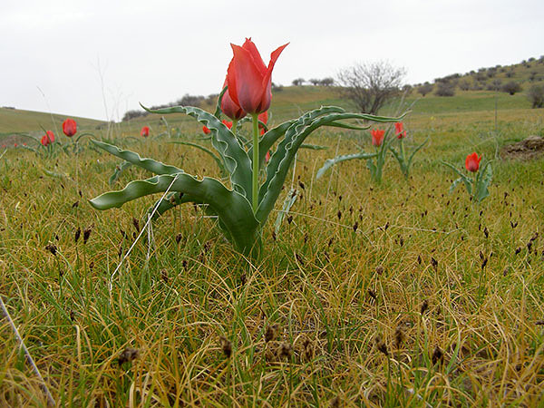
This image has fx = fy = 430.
Quick one: depth of the green leaf seen at column 199, row 193 (millimetres)? A rough figure will do. Spell it out. -> three hundred twenty-seven millimetres
Quick one: depth of the red tulip seen at column 251, row 77 (millimetres)? A rough figure will do. Spell it out. -> three hundred forty-three millimetres
Quick one: depth of the tulip stem seen at column 255, row 162 (millimetres)? A rough figure will do. Spell it out. -> three hundred sixty-four millimetres
Quick one: depth of the tulip leaf rosette seen at column 235, row 160 (millimetres)? A rough figure will do. Spell it out. -> three hundred eighty-two millimetres
